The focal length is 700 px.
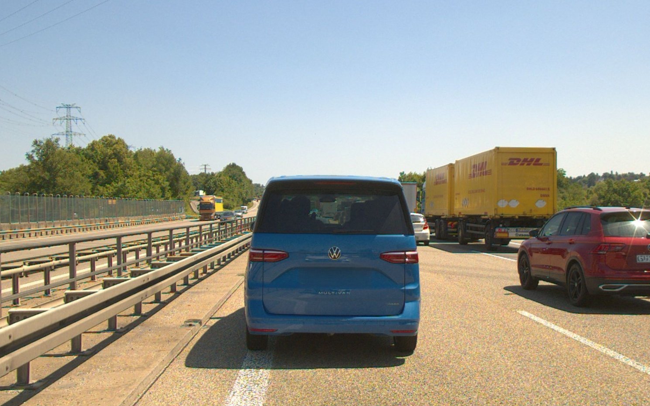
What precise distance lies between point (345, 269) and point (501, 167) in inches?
884

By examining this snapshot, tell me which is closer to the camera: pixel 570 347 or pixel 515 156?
pixel 570 347

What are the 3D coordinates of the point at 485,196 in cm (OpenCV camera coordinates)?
(681, -24, 2978)

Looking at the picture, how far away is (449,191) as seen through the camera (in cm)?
3723

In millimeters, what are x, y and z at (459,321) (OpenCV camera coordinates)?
(1901, 1597, 9908)

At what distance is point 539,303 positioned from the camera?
12035mm

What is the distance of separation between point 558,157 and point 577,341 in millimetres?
21203

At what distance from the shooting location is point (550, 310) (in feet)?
36.5

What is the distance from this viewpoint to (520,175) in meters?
28.4

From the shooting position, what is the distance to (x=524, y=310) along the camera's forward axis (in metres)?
11.2

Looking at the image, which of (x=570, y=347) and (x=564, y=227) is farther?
(x=564, y=227)

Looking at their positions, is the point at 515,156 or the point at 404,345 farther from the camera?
the point at 515,156

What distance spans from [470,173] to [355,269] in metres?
26.2

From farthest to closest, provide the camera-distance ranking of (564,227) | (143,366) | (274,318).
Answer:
(564,227) > (274,318) > (143,366)

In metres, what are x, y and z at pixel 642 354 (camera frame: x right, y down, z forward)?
(3.49, 1.59, 7.70)

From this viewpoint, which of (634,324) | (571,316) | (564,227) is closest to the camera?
(634,324)

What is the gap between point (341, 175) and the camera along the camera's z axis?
7.53m

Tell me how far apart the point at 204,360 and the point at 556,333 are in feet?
15.1

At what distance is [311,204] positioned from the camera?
7197 mm

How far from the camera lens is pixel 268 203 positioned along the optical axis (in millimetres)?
7257

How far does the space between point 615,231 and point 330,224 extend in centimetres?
615

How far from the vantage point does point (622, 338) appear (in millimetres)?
8647

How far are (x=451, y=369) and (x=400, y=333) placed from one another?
0.60m
